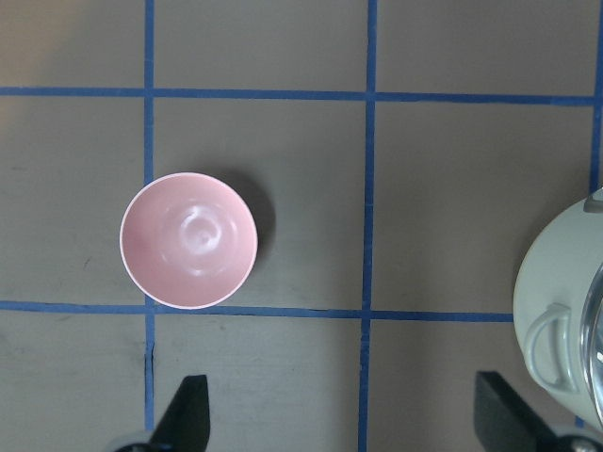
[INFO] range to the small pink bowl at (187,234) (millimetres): 472
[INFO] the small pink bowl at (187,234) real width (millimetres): 135
